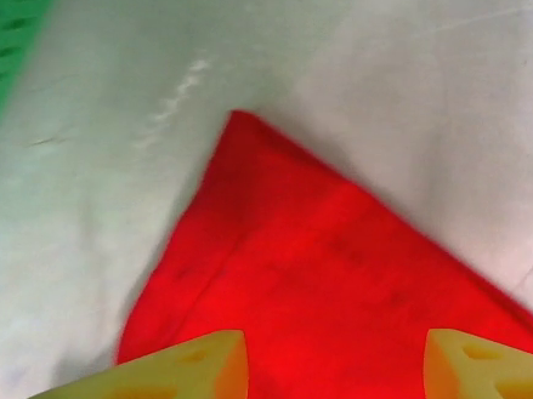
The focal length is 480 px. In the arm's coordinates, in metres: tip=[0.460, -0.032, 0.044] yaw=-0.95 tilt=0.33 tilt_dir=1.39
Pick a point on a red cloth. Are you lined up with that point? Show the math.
Red cloth: at (285, 252)
Going straight down, the gripper lands at: (359, 292)
Offset right in the image ≈ -0.018 m
Offset up in the image ≈ 0.009 m
Image right, in the arm's axes = (cos(yaw), sin(yaw)) = (cos(-0.95), sin(-0.95)) = (0.582, -0.813)
Image up, in the arm's axes = (-sin(yaw), cos(yaw)) = (0.813, 0.582)
Move = offset right * image right + offset up * image up = -0.018 * (0.582, -0.813) + 0.009 * (0.813, 0.582) = (-0.003, 0.020) m
New position = tip + move = (0.460, -0.032) + (-0.003, 0.020) = (0.457, -0.012) m
Distance to move = sqrt((-0.003)^2 + 0.020^2) = 0.02022 m
Lined up (within 0.02 m)? 0.02022 >= 0.02, so no
